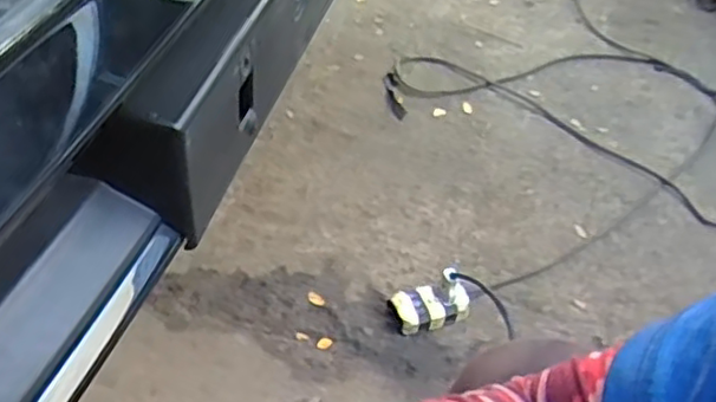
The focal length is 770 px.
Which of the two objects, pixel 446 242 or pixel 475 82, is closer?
pixel 446 242

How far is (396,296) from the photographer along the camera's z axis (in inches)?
35.11

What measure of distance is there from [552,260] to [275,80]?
0.602 meters

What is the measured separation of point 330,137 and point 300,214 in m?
0.162

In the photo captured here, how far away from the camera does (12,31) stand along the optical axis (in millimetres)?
260

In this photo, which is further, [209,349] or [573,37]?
[573,37]

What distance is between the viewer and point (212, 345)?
2.793 feet

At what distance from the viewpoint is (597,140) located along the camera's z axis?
1.162 m

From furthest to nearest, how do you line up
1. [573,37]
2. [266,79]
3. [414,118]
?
[573,37] > [414,118] > [266,79]

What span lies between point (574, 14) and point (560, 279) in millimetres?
619

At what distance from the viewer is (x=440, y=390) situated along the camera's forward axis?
0.848 metres

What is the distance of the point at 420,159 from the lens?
3.602ft

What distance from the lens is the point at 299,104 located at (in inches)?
45.51

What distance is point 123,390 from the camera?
2.621 ft

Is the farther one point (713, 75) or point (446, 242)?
point (713, 75)

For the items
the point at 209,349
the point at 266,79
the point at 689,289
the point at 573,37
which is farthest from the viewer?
the point at 573,37

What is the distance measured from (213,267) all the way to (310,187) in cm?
18.4

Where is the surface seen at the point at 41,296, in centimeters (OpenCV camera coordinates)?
(-14.0, 4.2, 34.0)

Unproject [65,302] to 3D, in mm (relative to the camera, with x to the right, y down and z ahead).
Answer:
(-132, 46, 347)

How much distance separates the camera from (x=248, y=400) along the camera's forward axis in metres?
0.810

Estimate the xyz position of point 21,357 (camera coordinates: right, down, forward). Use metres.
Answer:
(-0.141, 0.066, 0.322)

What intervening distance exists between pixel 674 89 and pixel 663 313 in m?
0.454
